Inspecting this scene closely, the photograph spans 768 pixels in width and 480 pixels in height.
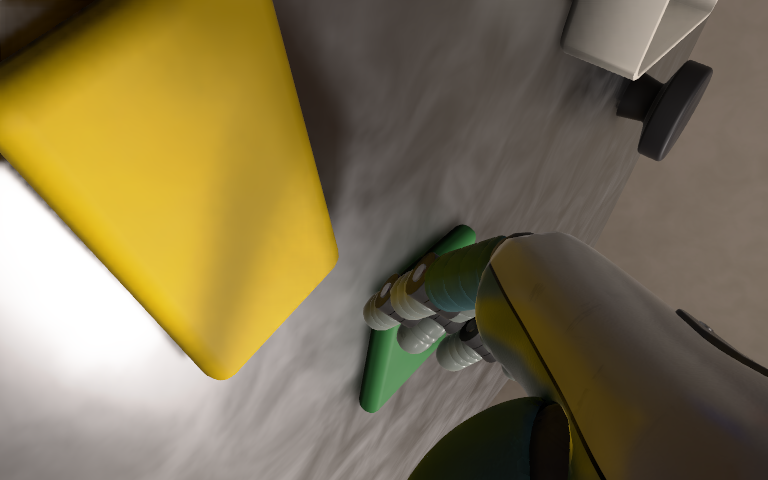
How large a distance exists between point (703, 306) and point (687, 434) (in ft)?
23.71

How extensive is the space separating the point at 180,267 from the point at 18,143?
0.05 meters

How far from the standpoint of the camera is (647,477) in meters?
0.07

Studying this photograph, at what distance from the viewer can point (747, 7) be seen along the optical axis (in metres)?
4.89

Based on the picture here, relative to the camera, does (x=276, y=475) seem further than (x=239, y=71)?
Yes

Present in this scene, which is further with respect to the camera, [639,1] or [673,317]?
[639,1]

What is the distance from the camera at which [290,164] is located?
0.15m

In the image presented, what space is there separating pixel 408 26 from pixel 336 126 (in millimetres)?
41

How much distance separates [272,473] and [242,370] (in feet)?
0.34

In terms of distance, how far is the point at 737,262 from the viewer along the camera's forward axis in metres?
5.95

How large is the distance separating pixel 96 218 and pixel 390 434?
1.273 ft

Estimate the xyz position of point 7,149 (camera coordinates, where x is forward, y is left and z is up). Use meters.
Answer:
(0.095, 0.060, 0.014)

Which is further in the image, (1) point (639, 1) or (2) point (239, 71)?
(1) point (639, 1)

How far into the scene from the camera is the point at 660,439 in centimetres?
7.6

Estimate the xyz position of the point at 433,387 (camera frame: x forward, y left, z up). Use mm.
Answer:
(504, -42, -126)

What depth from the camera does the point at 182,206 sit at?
0.422ft

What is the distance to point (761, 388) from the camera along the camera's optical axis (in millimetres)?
79

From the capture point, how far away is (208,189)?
132 millimetres

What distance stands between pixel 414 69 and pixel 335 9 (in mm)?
55

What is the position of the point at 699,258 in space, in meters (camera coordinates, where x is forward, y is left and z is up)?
(6.171, -3.293, -0.193)

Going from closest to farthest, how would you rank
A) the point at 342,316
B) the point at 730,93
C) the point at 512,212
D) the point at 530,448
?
1. the point at 530,448
2. the point at 342,316
3. the point at 512,212
4. the point at 730,93

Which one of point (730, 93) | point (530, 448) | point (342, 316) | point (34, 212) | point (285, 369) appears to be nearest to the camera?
point (530, 448)

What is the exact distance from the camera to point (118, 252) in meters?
0.12
